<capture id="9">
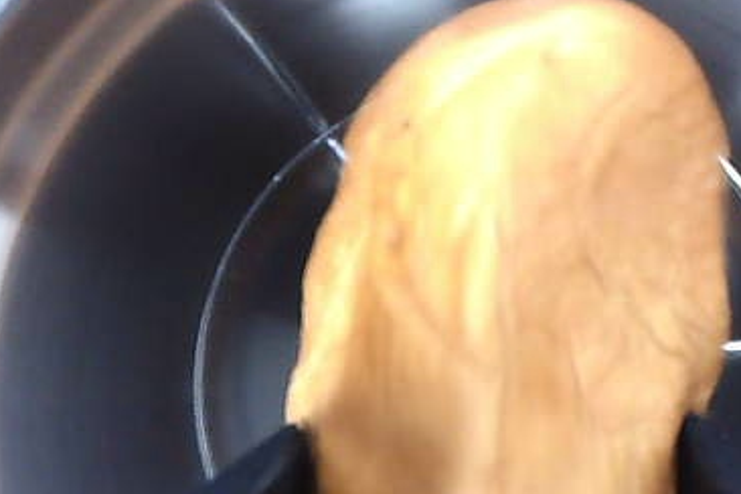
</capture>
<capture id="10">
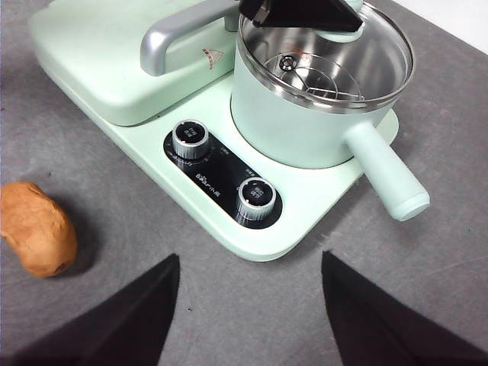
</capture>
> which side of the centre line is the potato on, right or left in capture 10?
left
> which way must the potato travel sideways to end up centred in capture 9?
left
